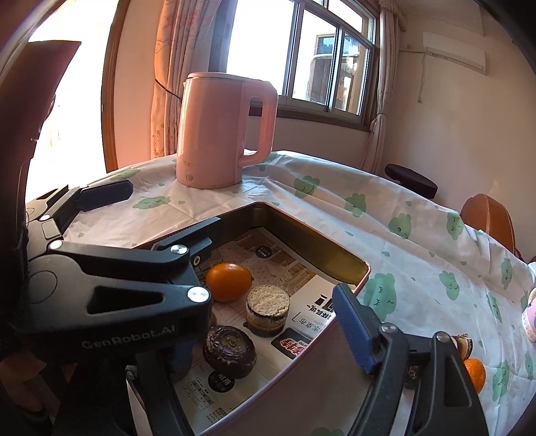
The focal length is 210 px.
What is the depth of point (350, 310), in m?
0.089
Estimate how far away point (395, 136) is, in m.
1.898
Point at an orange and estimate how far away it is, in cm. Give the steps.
Position in the image: (227, 280)
Edge pixels: (220, 263), (238, 297)
Size in the image = √((238 - 220)² + (297 - 263)²) = 38 px
Physical size ≈ 3.2 cm
Distance from the camera = focal length × physical size / size in the image = 210 × 3.2 / 38 = 17.7 cm
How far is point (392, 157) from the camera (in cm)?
201.2
